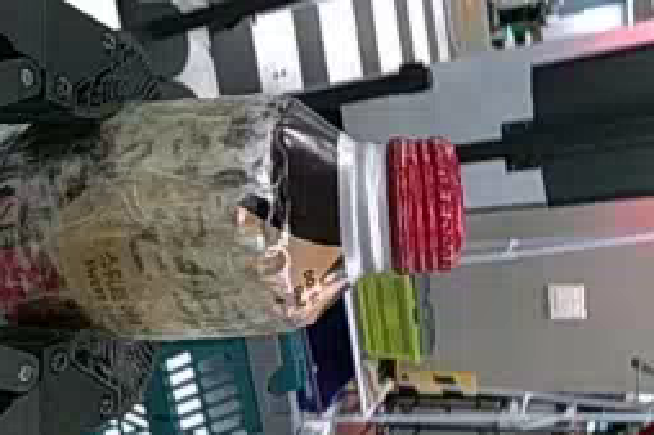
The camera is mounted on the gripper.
Question: What does the finely ribbed cap near (426,204) measure across?
Answer: ~2.1 centimeters.

Question: Between the red-capped bottle near (184,222) and the finely ribbed cap near (426,204), what's the distance?
Answer: ~6.2 centimeters.

Question: How much does the finely ribbed cap near (426,204) measure along its longest side?
Answer: ~3.7 centimeters.

